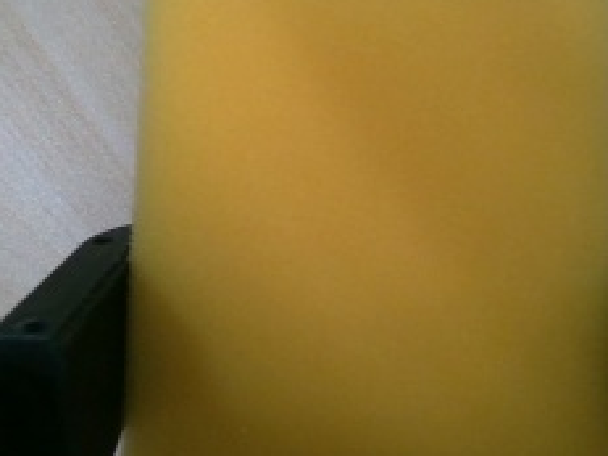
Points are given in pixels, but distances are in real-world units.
A straight line from pixel <38, 30> to pixel <535, 72> would be 9.6 centimetres long.
From the viewpoint of this photo, pixel <535, 72> is 7.8 centimetres away.
Pixel <382, 441> sits 7.7 centimetres from the camera.
